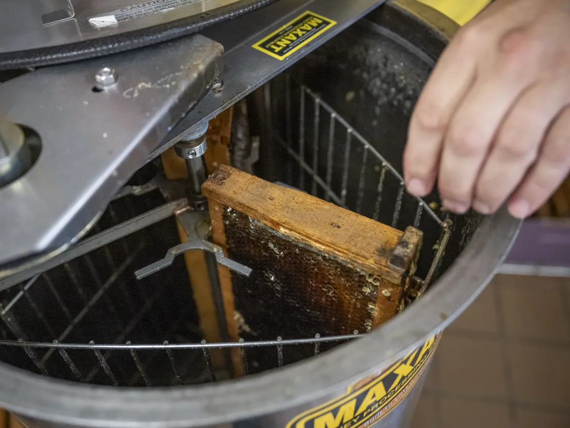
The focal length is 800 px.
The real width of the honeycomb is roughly thirteen centimetres.
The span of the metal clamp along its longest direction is nine centimetres.
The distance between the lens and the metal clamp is sixty-six centimetres.
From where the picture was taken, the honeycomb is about sixty-five centimetres away.
